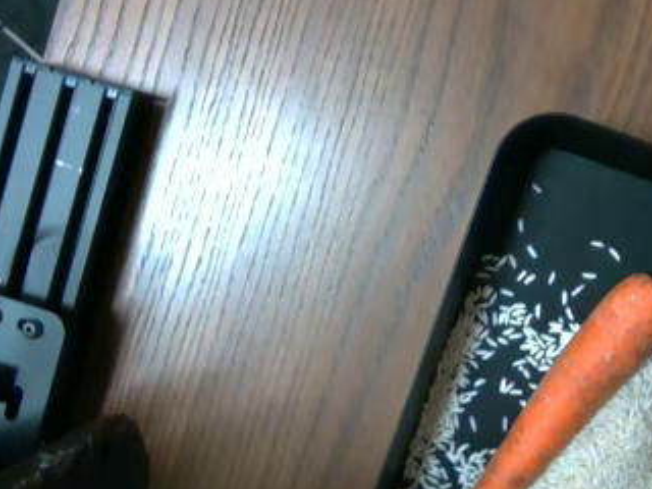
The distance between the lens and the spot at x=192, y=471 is 34 centimetres.
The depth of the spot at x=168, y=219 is 34 centimetres.
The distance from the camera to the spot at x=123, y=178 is 33 centimetres.
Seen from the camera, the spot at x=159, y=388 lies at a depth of 34 centimetres.
